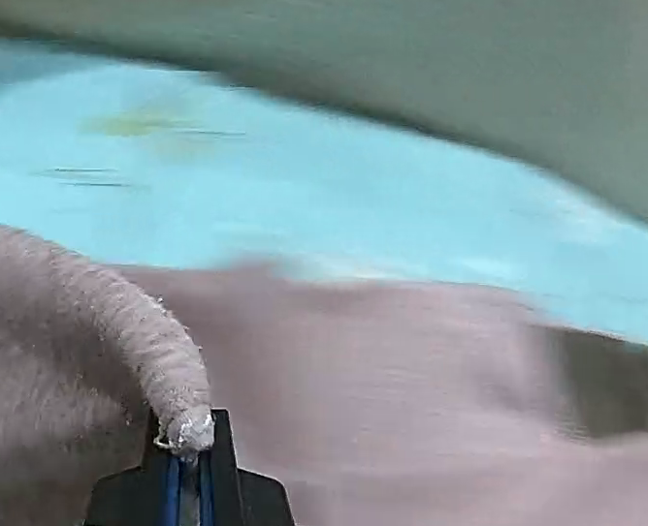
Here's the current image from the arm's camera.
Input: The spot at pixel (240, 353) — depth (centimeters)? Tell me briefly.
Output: The depth is 27.4 centimetres.
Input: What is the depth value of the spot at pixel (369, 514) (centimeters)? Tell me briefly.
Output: Estimated at 26.2 centimetres.
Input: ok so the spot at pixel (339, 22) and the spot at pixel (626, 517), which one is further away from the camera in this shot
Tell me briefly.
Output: The spot at pixel (339, 22) lies farther out.
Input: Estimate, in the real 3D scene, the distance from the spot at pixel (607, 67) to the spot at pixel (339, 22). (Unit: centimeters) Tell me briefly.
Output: Looks like 23.3 centimetres.
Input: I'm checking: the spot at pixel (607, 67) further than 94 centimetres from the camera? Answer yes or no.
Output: No
